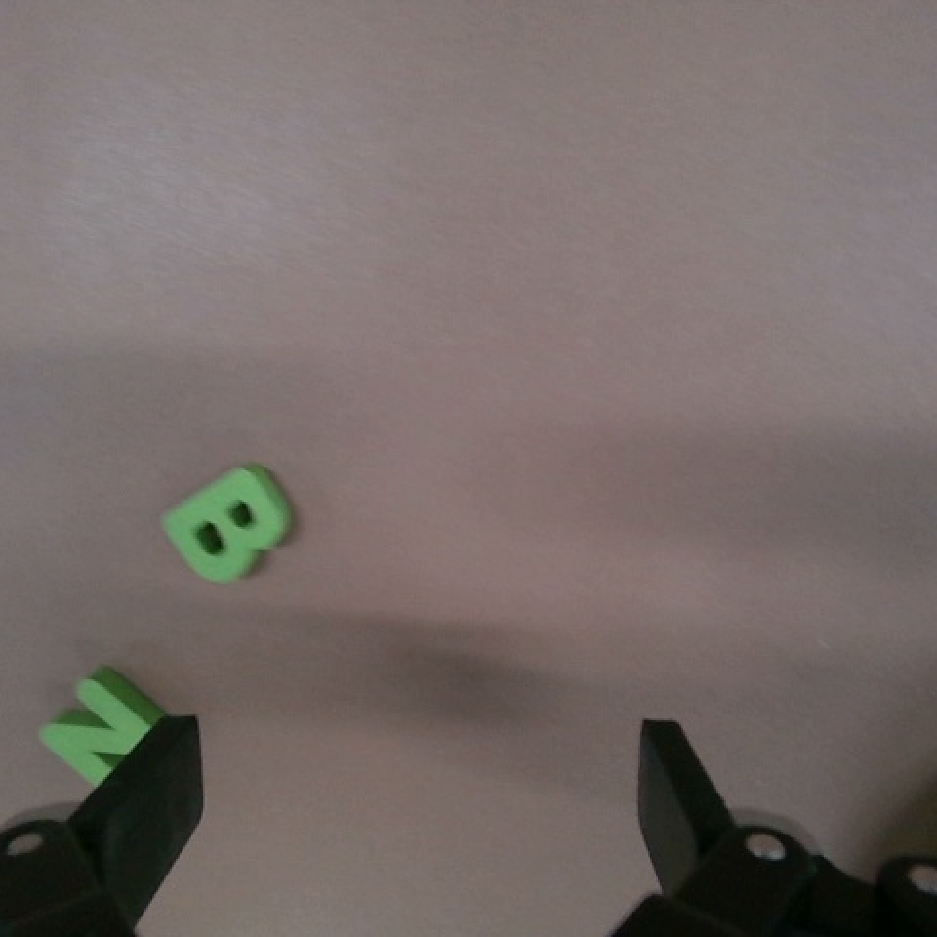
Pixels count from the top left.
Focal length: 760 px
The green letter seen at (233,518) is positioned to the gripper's left.
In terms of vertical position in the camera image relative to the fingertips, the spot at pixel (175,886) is further down.
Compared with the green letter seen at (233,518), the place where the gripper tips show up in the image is lower.
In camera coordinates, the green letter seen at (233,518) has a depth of 8 inches.
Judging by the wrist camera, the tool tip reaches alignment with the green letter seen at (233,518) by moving up.
